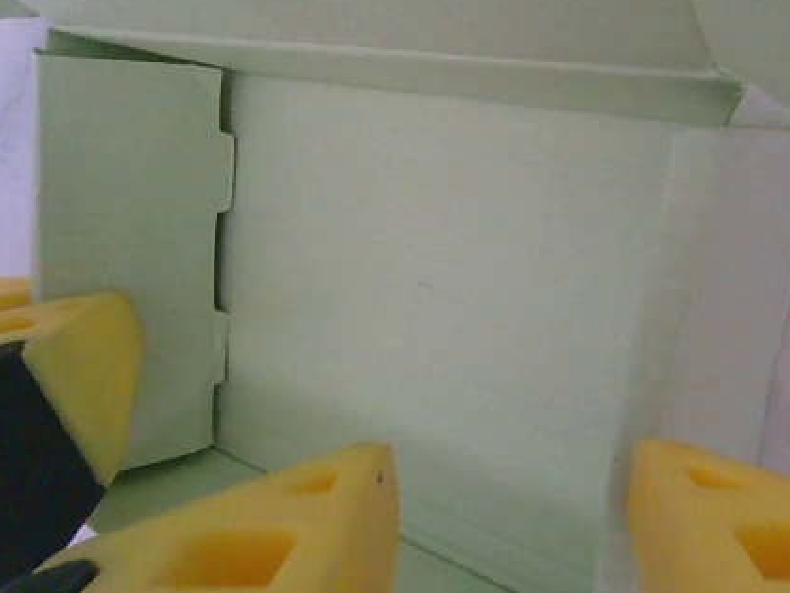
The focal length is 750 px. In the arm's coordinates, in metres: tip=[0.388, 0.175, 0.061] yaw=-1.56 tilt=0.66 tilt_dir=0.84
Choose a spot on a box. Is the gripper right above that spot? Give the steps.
Box: pixel (573, 297)
Going straight down, the gripper lands at: (638, 388)
Gap right in the picture ≈ -0.013 m
Gap up in the picture ≈ 0.016 m
Picture right, in the arm's axes = (cos(yaw), sin(yaw)) = (cos(-1.56), sin(-1.56)) = (0.011, -1.000)
Picture up, in the arm's axes = (-sin(yaw), cos(yaw)) = (1.000, 0.011)
Move = gap right × picture right + gap up × picture up = -0.013 × (0.011, -1.000) + 0.016 × (1.000, 0.011) = (0.016, 0.013) m
Goal = tip + move = (0.388, 0.175) + (0.016, 0.013) = (0.404, 0.188) m
Distance to move = √(0.016² + 0.013²) = 0.021 m
Lined up (within 0.02 m)? 0.021 ≥ 0.02, so no
